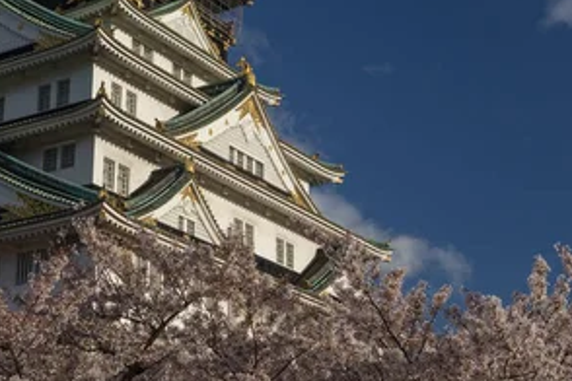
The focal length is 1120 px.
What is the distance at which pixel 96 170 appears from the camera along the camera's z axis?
35238mm

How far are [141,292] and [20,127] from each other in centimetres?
2480

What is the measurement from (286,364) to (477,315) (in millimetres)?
2217

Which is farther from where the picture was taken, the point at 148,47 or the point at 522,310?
the point at 148,47

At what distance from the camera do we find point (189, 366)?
1249 cm

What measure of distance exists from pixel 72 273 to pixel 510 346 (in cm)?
580

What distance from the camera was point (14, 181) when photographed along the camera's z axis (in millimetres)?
32139

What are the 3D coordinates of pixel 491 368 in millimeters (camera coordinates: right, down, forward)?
(2005, 1744, 11109)

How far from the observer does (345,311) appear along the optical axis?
12.5 meters

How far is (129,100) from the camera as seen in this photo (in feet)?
128

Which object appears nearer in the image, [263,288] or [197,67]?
[263,288]

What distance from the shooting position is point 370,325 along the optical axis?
12.2 m

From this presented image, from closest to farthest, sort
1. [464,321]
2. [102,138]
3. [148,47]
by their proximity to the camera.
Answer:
[464,321], [102,138], [148,47]

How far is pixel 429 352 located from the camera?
38.0 ft

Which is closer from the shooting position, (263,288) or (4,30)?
(263,288)

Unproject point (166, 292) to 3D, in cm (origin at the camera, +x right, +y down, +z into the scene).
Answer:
(-135, 116, 1257)

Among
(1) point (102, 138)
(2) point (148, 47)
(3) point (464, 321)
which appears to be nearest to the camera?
(3) point (464, 321)

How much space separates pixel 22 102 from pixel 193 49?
7659 millimetres

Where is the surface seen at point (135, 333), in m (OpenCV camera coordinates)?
(-1.74, 1.65, 12.80)

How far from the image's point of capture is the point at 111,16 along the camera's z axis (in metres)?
40.4

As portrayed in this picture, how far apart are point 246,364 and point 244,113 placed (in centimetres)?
2975

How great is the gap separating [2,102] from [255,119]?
30.9ft

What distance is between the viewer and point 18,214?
3150 centimetres
